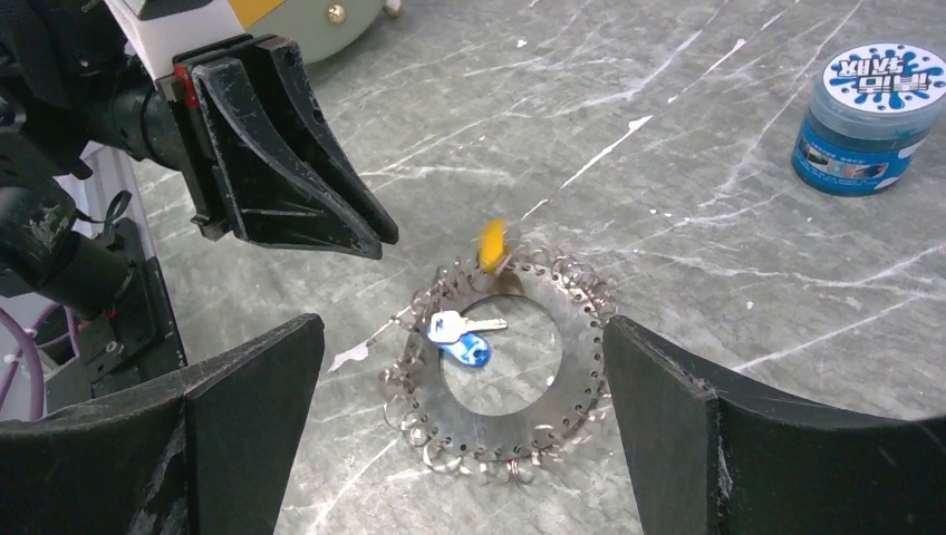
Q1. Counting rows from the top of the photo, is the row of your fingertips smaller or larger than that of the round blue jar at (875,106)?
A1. larger

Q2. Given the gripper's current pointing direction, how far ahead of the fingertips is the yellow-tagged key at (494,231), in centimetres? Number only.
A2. 16.6

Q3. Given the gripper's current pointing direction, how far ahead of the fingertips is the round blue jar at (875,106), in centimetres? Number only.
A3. 15.6

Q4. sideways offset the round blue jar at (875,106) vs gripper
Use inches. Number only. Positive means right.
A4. 8.7

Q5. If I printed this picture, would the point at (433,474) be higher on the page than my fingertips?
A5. no

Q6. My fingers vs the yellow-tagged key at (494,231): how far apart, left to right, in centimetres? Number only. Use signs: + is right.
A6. 1.5

